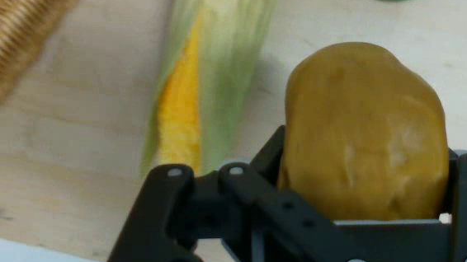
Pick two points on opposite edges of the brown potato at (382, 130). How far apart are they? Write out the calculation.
True size ≈ 4.9 cm
Endpoints: (286, 129), (446, 132)
Size in the image = √((446 - 286)² + (132 - 129)²) = 160 px
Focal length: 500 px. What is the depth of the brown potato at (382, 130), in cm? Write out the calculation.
Depth = focal length × true size / size in the image = 500 × 4.9 / 160 = 15.3 cm
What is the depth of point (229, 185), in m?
0.135
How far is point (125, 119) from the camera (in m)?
0.285
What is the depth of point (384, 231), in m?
0.117
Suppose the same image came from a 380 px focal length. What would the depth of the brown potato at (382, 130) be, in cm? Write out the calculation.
Depth = focal length × true size / size in the image = 380 × 4.9 / 160 = 11.6 cm
